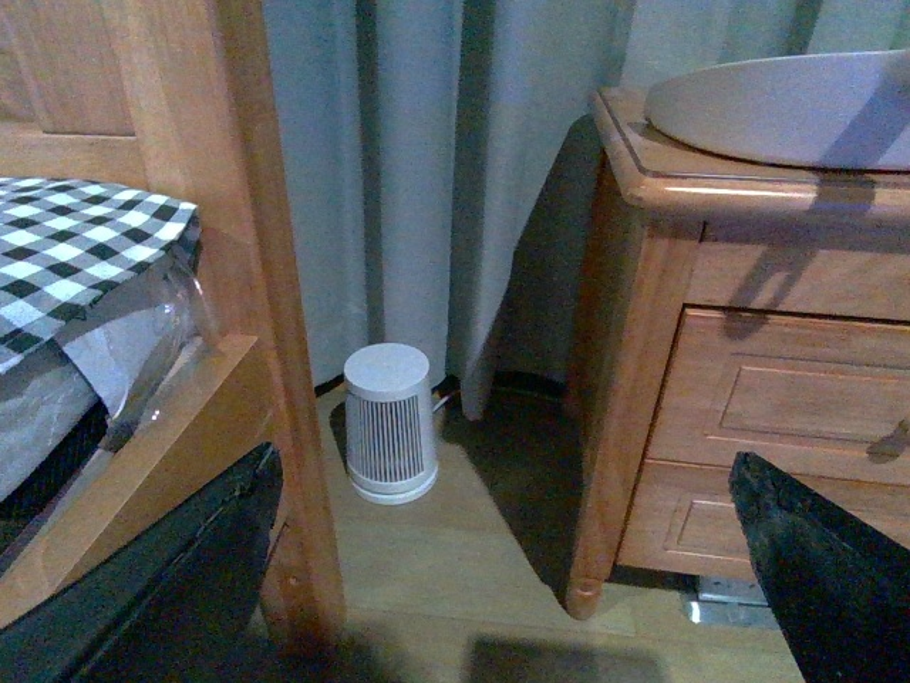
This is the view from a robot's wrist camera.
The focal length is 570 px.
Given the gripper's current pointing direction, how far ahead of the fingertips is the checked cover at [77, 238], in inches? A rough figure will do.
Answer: 7 inches.
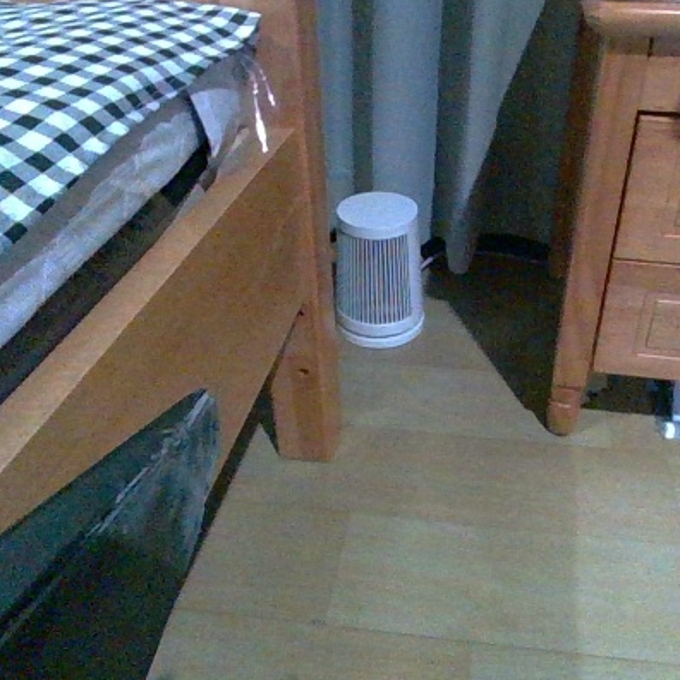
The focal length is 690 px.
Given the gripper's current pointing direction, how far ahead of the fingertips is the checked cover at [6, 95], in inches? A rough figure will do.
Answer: 9 inches.
